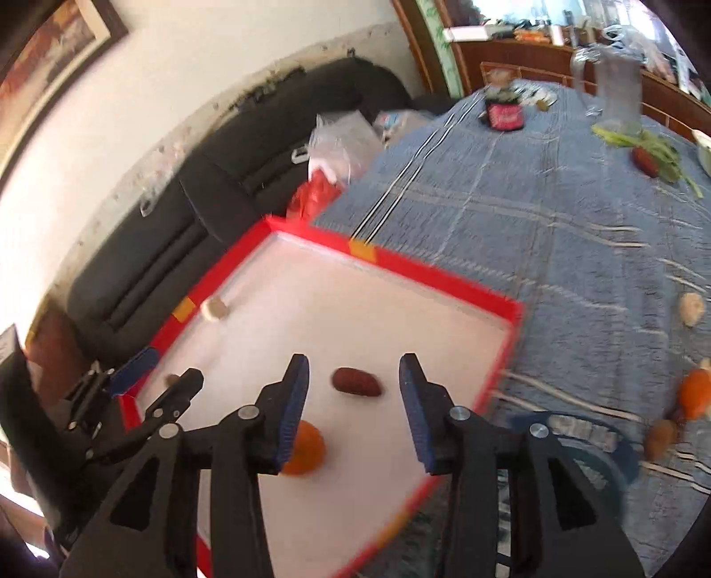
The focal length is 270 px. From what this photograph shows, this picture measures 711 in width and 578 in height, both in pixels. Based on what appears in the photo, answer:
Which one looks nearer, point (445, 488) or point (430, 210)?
point (445, 488)

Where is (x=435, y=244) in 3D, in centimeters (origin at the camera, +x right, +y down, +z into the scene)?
(7.0, -4.2, 22.1)

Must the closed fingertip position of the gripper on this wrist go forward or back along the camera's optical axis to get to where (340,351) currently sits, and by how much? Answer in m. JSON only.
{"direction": "forward", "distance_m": 0.055}

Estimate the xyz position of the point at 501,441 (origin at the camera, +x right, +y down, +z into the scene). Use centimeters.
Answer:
(4.5, 4.5, 6.5)

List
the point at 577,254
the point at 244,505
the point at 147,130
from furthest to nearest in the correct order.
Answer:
1. the point at 147,130
2. the point at 577,254
3. the point at 244,505

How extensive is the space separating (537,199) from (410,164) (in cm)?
15.4

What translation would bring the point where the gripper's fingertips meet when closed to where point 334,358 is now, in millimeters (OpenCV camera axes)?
(-13, 7, 53)

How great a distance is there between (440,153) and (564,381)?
28.4 cm

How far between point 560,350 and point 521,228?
11.0 cm

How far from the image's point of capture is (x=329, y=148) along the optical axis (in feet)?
2.078

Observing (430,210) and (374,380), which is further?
(430,210)

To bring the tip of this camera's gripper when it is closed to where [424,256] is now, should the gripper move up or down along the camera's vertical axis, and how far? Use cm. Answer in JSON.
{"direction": "up", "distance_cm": 6.7}

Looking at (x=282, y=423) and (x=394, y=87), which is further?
(x=394, y=87)

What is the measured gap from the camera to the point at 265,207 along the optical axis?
911 mm

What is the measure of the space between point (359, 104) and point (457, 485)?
1.212m

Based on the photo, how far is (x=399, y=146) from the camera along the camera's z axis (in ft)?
1.094

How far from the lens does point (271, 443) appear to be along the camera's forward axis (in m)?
0.067

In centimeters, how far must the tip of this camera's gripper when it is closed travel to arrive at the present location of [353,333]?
6.2

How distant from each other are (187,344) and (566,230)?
0.368 m

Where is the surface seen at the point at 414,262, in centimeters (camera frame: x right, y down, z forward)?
(4.1, -2.1, 17.7)

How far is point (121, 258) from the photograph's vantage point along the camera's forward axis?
75.2 cm

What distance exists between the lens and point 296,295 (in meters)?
0.229

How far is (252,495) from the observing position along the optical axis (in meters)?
0.048

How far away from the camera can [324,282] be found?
0.228 meters

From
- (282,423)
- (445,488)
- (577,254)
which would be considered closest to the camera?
(282,423)

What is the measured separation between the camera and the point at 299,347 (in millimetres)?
197

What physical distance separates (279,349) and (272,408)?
4.88 inches
